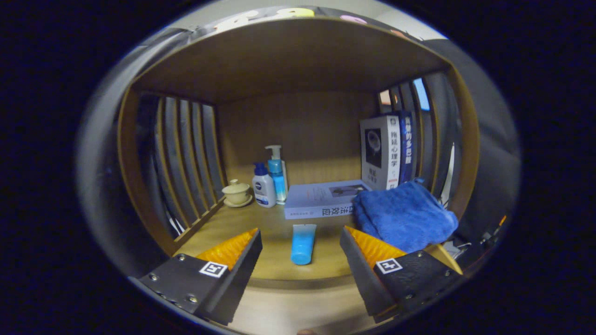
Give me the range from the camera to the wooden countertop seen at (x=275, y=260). ~21.0 cm
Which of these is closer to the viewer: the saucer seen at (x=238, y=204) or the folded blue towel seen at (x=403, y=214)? the folded blue towel
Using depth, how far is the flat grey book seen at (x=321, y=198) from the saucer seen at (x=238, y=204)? ~23.5 cm
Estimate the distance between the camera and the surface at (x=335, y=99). ~41.5 cm
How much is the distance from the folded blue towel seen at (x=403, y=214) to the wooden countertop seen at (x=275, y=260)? ~22.9 cm
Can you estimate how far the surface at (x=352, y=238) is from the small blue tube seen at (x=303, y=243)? ~12.8 cm
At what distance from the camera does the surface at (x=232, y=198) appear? ~39.4 cm
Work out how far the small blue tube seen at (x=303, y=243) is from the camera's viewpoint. ~21.8 cm
